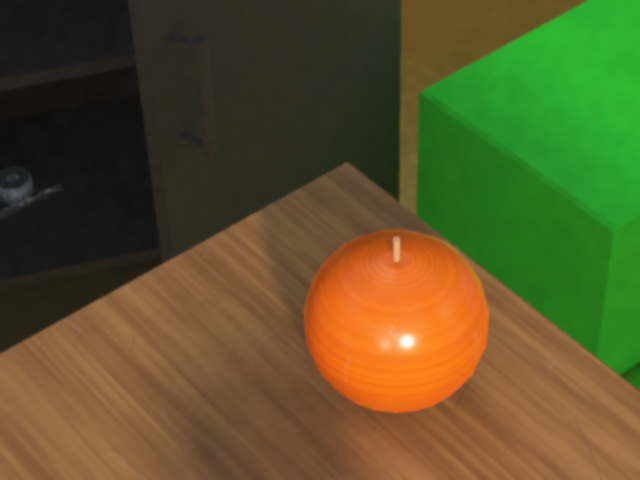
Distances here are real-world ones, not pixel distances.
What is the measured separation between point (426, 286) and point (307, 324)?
0.160 ft

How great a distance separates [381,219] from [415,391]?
0.13 metres

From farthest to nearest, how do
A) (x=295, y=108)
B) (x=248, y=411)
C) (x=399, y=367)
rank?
1. (x=295, y=108)
2. (x=248, y=411)
3. (x=399, y=367)

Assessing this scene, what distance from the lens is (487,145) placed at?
154.6 centimetres

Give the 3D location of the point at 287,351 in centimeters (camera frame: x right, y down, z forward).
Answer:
(-1.3, 4.4, 64.3)

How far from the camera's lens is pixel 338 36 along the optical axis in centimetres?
152.6

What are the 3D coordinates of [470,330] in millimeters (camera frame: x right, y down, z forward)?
(54, 32, 587)

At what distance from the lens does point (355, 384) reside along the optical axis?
1.932 ft

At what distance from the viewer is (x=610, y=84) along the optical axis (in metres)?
1.59

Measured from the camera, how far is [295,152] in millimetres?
1546

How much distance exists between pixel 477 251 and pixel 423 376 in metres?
1.07

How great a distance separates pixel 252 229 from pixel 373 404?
12.7 cm

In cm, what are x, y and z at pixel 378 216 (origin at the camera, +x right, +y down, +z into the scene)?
(2.5, -1.0, 69.8)

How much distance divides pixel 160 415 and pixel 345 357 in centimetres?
8.2

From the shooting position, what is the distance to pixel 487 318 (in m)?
0.60

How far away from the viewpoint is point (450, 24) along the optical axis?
205.2 cm

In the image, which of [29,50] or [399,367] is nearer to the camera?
[399,367]

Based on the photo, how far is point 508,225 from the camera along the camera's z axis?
5.185ft

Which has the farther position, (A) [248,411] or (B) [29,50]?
(B) [29,50]

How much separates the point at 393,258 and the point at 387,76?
3.509 feet

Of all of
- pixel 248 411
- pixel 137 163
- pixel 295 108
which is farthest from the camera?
pixel 137 163

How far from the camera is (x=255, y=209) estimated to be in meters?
1.53
